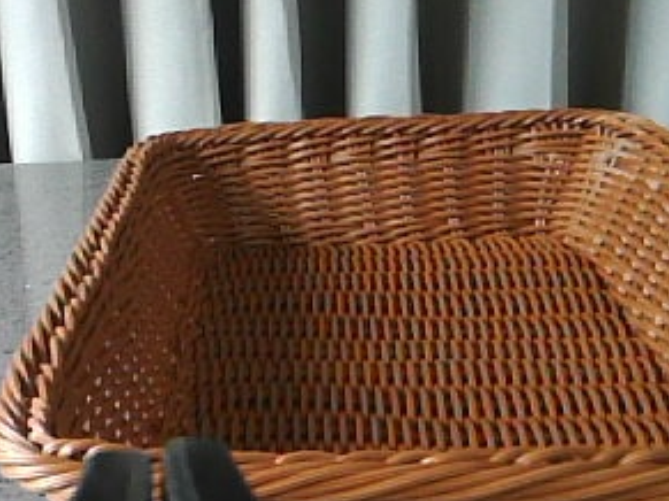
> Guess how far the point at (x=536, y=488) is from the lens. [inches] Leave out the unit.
10.0
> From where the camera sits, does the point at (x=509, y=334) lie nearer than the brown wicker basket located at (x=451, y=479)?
No.
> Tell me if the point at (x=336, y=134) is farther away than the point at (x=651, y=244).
Yes.
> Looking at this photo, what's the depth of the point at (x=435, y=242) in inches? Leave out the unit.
21.8
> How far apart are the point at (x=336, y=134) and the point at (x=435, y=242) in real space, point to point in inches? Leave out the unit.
2.8
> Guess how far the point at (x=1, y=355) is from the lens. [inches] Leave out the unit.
18.7
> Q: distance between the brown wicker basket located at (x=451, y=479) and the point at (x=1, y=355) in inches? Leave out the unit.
10.9
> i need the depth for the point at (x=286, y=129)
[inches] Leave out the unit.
22.1
